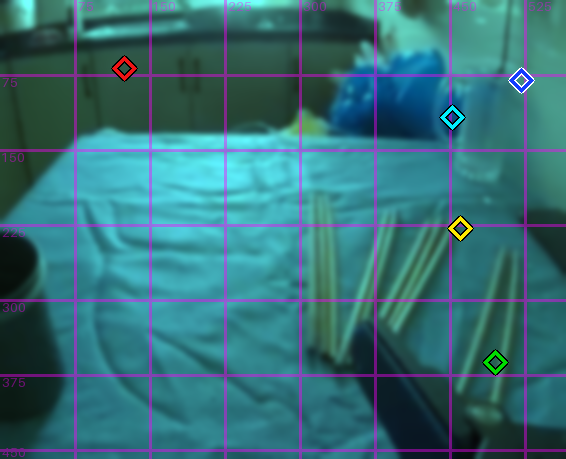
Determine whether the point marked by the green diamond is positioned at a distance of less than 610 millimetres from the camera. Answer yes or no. yes
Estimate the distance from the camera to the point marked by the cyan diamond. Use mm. 805
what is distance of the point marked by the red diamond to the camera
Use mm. 1444
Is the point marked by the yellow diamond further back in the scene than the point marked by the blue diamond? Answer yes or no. no
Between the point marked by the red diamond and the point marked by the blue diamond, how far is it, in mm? 1321
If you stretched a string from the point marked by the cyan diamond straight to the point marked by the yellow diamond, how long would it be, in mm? 414
